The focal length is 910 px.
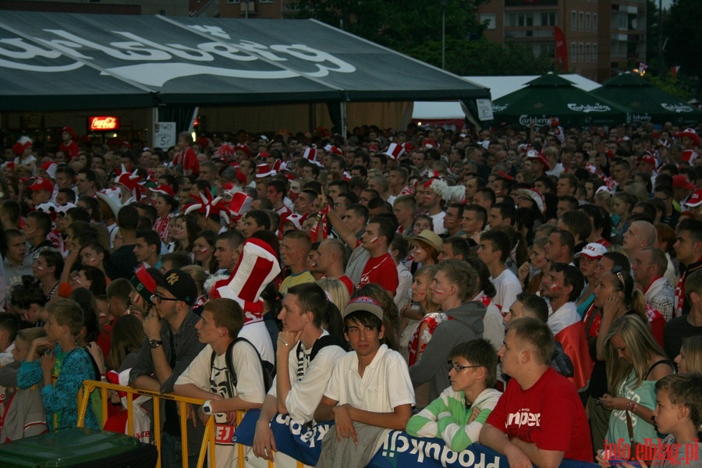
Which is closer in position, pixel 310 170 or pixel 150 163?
pixel 310 170

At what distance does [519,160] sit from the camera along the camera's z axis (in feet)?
58.3

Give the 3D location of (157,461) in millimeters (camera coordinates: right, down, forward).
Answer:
(-1175, 1378, 5523)

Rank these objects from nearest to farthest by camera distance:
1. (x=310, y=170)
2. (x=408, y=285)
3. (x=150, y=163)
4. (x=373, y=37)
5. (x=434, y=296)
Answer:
1. (x=434, y=296)
2. (x=408, y=285)
3. (x=310, y=170)
4. (x=150, y=163)
5. (x=373, y=37)

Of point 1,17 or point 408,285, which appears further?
point 1,17

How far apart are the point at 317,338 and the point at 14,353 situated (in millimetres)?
2805

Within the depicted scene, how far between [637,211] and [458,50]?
60.4 metres

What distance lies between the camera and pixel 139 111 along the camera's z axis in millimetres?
29141

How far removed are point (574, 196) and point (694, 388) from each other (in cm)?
766

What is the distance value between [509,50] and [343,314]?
237ft

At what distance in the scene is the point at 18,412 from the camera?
6.56 m

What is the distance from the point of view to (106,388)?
19.6 feet

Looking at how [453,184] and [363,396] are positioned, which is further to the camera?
[453,184]

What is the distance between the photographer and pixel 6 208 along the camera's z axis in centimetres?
1083

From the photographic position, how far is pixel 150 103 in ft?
71.2

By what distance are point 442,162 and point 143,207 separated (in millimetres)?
5761

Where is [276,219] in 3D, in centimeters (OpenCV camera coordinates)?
(-78, -15, 954)

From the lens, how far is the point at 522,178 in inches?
504

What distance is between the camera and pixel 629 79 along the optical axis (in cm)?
2866

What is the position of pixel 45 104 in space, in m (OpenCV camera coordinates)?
(-6.69, -2.84, 19.95)

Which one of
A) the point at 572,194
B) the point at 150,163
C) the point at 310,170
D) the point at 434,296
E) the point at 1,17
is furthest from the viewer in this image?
the point at 1,17

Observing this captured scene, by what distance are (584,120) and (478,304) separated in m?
20.2

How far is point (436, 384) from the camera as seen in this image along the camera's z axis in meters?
5.58
